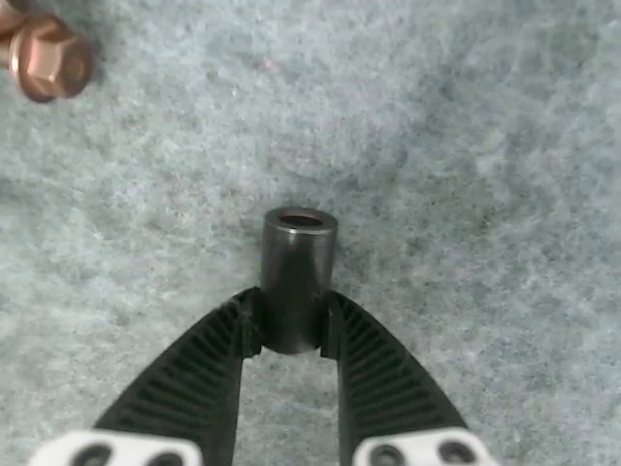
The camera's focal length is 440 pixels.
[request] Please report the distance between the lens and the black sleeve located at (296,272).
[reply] 10.7 cm.
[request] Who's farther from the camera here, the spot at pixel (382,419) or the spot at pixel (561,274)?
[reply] The spot at pixel (561,274).
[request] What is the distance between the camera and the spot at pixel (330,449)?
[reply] 13.8 cm.
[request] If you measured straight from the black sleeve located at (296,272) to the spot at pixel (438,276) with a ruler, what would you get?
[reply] 4.5 cm.
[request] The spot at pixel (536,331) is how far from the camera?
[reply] 13.2 cm.
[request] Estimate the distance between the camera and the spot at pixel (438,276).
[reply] 12.7 cm.
